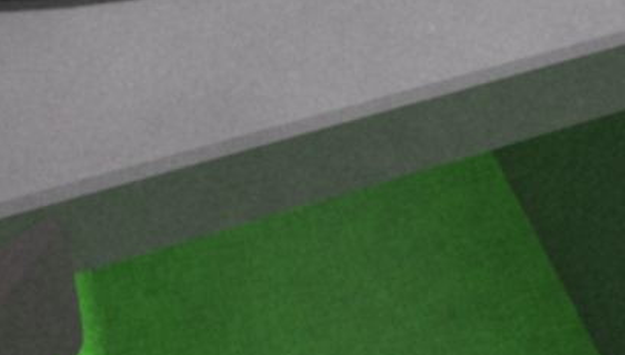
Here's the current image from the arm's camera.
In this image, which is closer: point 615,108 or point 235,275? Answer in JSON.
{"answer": "point 615,108"}
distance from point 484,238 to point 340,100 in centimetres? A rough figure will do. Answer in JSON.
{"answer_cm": 107}
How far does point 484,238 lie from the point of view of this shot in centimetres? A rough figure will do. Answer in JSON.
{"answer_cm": 121}
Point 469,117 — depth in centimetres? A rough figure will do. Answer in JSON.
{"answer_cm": 18}
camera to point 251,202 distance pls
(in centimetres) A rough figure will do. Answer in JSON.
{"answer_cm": 18}
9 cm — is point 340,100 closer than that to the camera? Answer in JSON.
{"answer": false}
